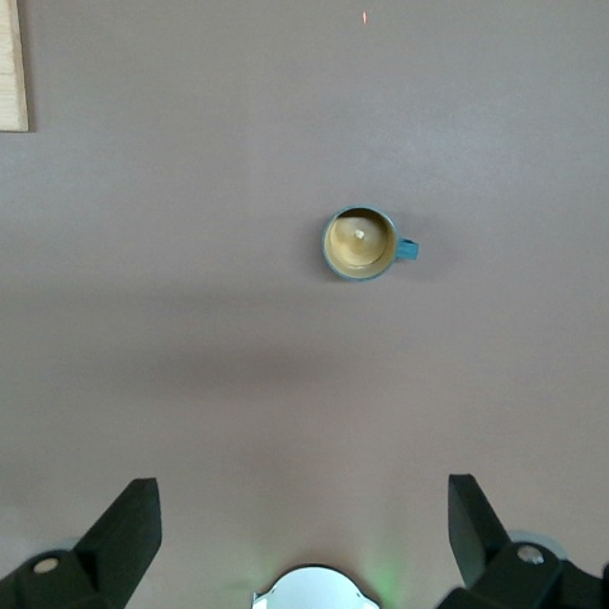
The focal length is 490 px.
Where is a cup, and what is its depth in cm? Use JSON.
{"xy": [363, 244], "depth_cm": 61.9}
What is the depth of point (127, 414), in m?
0.684
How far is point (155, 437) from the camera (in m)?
0.690
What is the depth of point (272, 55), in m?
0.581
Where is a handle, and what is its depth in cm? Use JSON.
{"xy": [407, 248], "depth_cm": 60.0}
